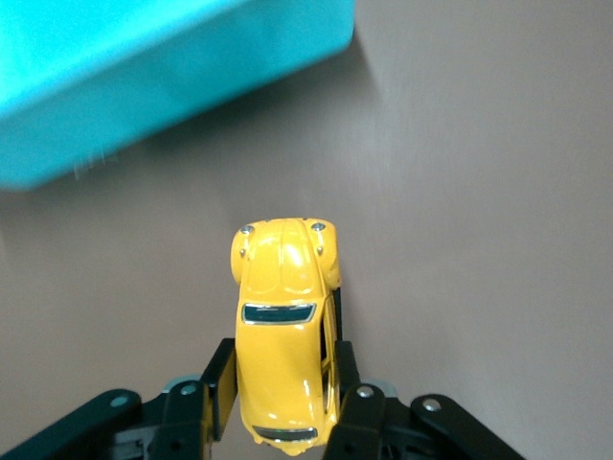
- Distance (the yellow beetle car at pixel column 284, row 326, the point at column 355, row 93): 18.5 centimeters
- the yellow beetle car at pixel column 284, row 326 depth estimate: 15.0 centimeters
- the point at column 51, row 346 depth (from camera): 30.6 centimeters
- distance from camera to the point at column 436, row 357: 25.3 centimeters
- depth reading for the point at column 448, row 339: 25.1 centimeters
